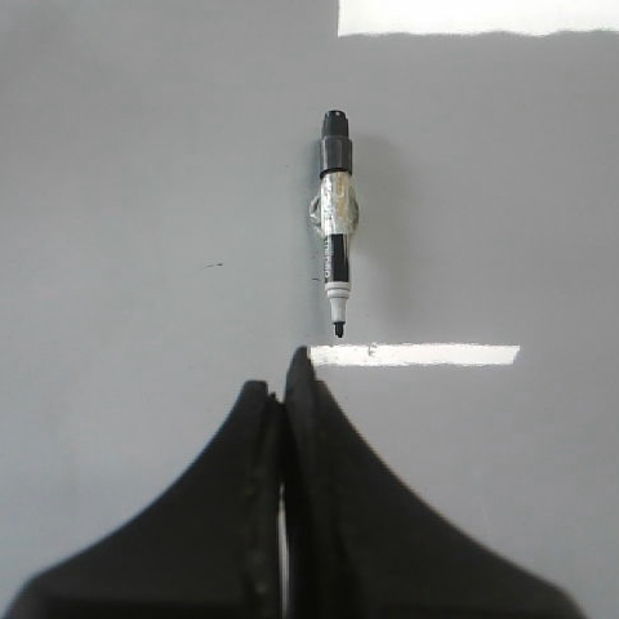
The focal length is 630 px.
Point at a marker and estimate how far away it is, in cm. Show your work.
Location: (333, 213)
Opposite edges: (334, 111), (334, 329)
Size in the image = 329 - 111 = 218 px
Physical size ≈ 12.9 cm
Distance = focal length * physical size / size in the image = 630 * 12.9 / 218 = 37.3 cm
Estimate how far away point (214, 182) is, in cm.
38.9
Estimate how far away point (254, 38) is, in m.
0.410
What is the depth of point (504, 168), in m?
0.394
